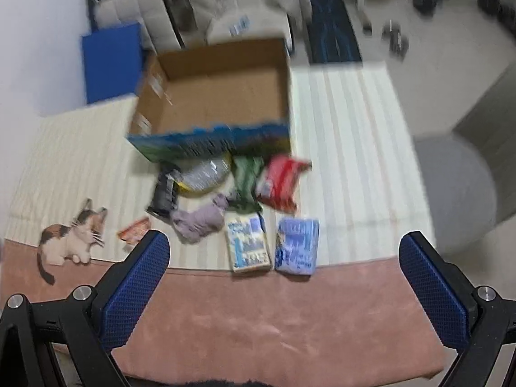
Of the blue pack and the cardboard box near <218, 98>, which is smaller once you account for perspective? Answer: blue pack
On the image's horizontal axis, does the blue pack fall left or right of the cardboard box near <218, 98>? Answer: right
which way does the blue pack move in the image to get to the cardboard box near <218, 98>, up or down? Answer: up
